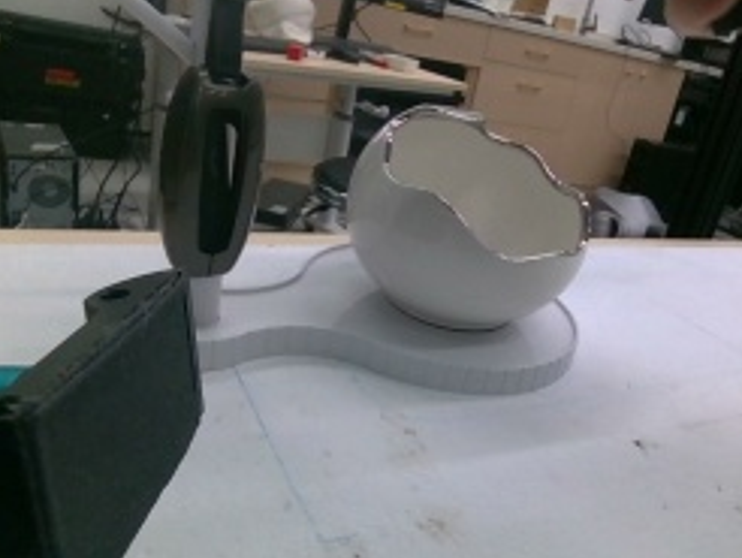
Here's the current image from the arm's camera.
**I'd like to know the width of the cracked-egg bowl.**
Around 127 millimetres across.

